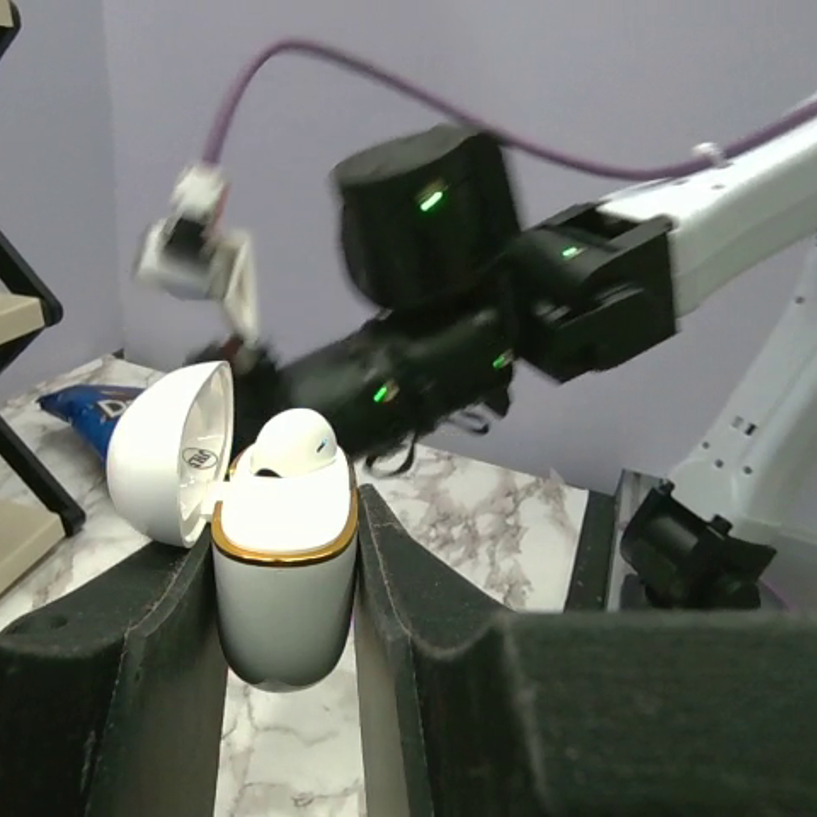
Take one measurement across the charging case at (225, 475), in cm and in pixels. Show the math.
Real size ≈ 5.0 cm
Edges: (157, 381), (344, 638)
Size in pixels = √((344 - 157)² + (638 - 381)²) = 318 px
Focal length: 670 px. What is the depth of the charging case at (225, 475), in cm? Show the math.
Depth = focal length · real size / size in pixels = 670 · 5.0 / 318 = 10.5 cm
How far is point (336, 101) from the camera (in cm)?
76.6
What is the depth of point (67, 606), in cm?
8.1
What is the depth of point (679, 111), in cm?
63.0
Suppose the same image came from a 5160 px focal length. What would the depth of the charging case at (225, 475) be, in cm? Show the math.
Depth = focal length · real size / size in pixels = 5160 · 5.0 / 318 = 81.1 cm
